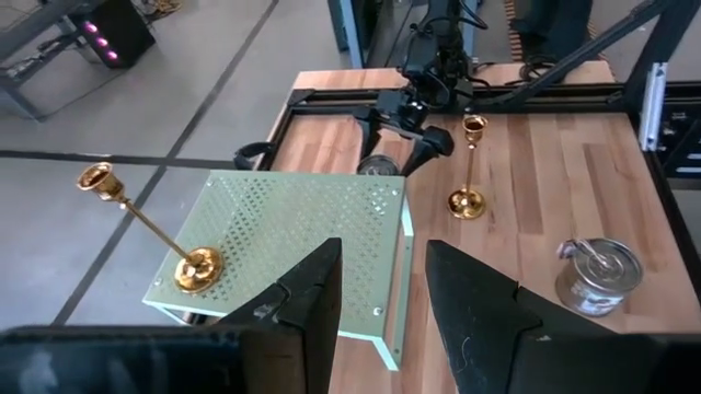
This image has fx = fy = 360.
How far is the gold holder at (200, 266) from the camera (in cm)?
42.0
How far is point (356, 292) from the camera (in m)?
0.418
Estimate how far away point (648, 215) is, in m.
0.576
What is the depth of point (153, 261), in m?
1.717
